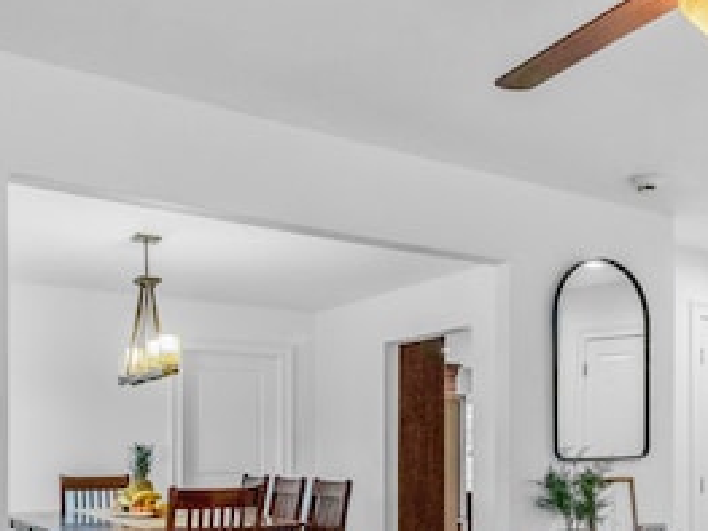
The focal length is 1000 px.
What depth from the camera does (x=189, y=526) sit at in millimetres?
4594

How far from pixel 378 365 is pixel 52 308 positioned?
227 cm

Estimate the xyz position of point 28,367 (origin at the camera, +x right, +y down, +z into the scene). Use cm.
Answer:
(-215, 70, 737)

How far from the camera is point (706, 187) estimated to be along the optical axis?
417 centimetres

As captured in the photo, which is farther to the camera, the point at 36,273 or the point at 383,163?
the point at 36,273

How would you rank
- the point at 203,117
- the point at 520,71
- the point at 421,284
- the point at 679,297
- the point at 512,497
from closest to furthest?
the point at 520,71 < the point at 203,117 < the point at 512,497 < the point at 679,297 < the point at 421,284

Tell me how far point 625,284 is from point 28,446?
14.8ft

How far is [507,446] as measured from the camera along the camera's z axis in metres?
4.10

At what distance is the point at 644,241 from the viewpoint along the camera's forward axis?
4.60m

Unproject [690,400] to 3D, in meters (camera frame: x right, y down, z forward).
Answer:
(1.89, 0.76, 5.41)

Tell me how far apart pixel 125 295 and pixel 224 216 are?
429cm

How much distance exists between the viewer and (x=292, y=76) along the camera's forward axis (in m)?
3.17

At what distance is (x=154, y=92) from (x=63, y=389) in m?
4.51

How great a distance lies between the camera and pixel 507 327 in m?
4.17

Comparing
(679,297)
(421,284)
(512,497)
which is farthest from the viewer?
(421,284)

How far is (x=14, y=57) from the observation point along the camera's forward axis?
3.15 meters

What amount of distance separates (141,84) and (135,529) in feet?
7.79

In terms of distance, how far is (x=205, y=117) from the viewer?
3.47 m

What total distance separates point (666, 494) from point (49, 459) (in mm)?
4467

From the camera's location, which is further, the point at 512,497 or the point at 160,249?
the point at 160,249

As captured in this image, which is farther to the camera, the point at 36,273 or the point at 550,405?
the point at 36,273

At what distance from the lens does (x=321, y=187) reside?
369 centimetres

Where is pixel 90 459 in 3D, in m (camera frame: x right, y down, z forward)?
(-1.78, 1.35, 7.44)
